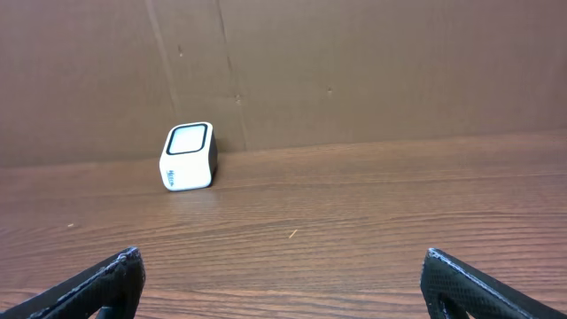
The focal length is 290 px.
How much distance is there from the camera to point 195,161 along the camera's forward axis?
502 mm

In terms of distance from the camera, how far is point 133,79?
625 millimetres

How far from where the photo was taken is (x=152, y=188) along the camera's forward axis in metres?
0.549

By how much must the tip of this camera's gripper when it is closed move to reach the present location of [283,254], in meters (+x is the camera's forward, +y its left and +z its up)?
(0.256, -0.003, -0.083)

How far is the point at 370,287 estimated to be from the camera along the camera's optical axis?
0.961ft

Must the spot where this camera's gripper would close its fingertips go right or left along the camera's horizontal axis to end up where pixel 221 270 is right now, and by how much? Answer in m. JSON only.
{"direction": "left", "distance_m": 0.070}

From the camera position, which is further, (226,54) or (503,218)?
(226,54)

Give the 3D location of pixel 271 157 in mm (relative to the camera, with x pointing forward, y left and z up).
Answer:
(605, 20, 2)

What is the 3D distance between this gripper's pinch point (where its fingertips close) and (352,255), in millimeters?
265

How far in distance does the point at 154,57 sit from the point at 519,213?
2.216ft

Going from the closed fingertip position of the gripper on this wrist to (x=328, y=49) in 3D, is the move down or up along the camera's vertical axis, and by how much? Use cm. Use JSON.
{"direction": "up", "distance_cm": 24.2}

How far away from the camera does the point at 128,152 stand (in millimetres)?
710

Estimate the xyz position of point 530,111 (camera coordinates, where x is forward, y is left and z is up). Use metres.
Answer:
(0.543, -0.476, 0.090)

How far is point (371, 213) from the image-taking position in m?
0.398

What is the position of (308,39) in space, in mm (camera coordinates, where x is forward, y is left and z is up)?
(543, -53, 225)

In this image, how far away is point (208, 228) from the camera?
415 mm

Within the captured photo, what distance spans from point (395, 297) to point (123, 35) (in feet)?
2.166

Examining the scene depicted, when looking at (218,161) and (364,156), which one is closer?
(364,156)

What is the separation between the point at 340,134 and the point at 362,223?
0.884ft

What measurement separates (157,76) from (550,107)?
78.2 centimetres

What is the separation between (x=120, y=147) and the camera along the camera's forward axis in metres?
0.707

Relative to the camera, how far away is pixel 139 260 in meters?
0.094

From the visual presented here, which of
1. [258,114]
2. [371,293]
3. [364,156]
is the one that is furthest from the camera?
[258,114]

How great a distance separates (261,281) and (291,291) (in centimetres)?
3.6

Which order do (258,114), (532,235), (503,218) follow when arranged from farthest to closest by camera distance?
(258,114) > (503,218) > (532,235)

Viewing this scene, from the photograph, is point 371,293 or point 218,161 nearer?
point 371,293

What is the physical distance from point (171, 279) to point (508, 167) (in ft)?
1.729
